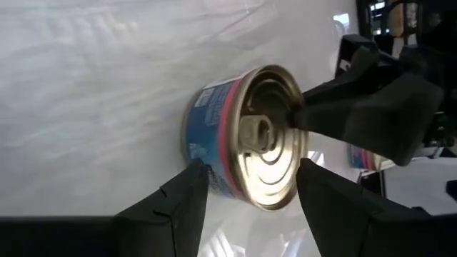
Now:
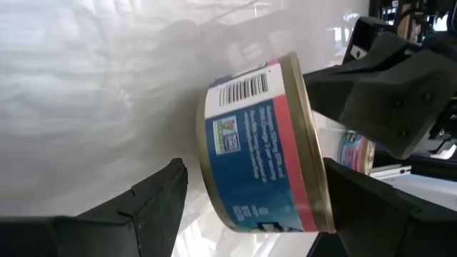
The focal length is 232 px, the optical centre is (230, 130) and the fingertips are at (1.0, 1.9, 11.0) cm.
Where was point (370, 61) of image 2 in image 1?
[351, 76]
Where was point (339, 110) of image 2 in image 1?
[342, 130]
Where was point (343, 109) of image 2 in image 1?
[345, 129]
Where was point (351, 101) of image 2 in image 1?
[351, 123]
